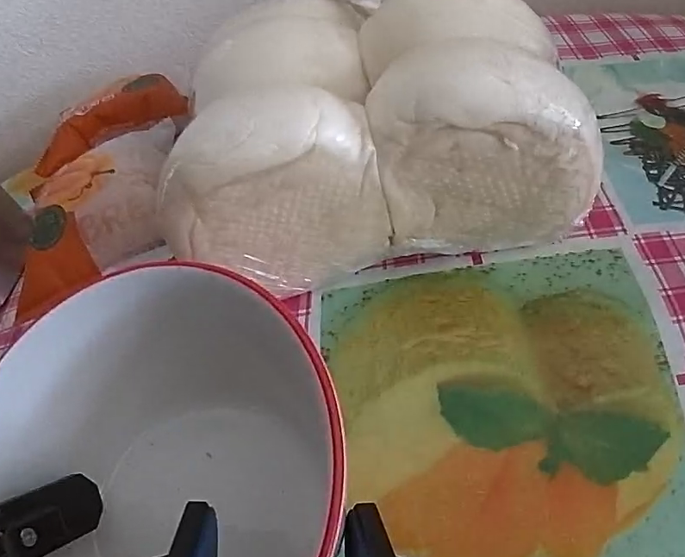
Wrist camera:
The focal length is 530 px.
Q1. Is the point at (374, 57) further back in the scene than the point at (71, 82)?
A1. no

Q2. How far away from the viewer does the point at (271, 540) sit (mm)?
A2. about 138 mm

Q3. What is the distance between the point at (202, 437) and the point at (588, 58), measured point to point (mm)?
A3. about 272 mm

